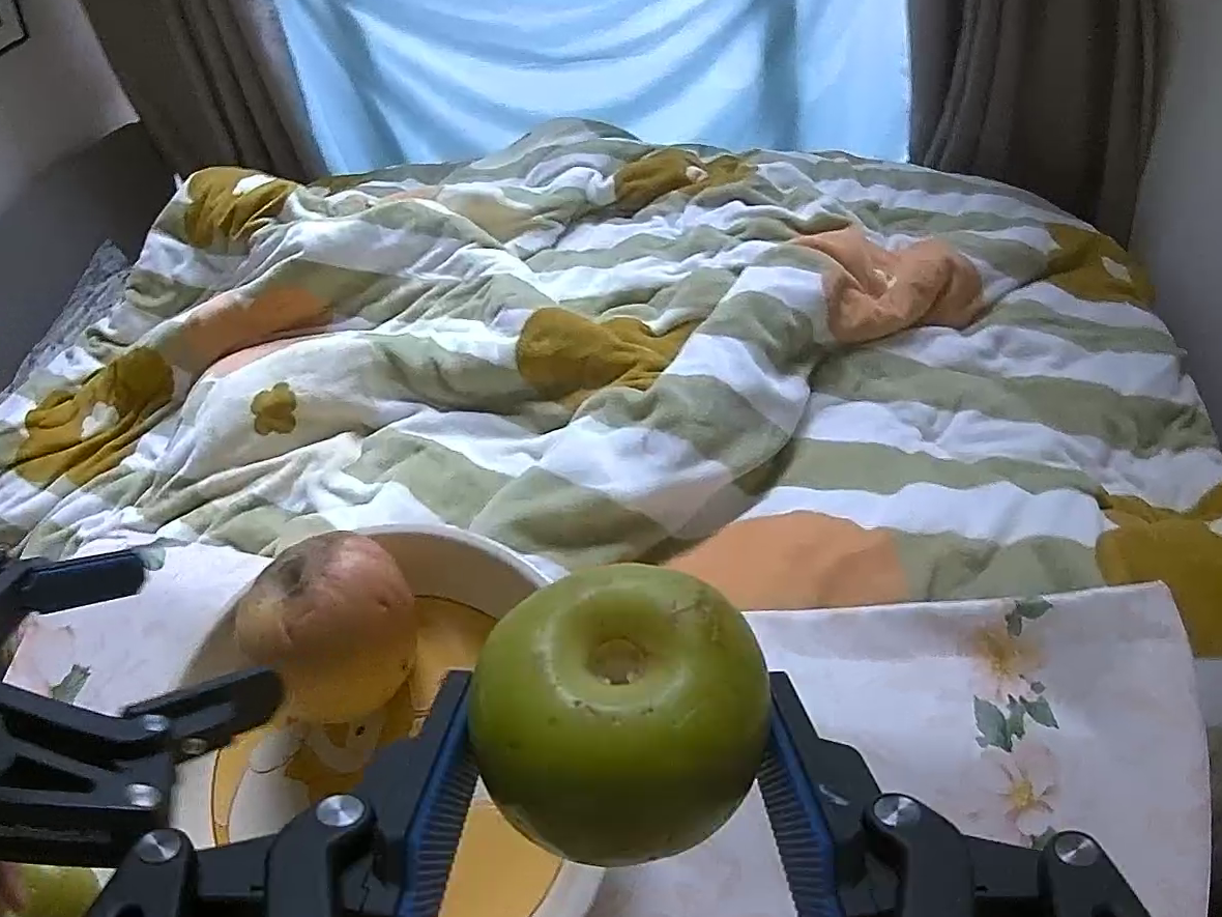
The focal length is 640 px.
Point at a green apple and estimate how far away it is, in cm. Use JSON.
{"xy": [620, 692], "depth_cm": 9.2}
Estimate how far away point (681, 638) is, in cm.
9.7
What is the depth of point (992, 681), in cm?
21.1
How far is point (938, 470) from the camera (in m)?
0.483
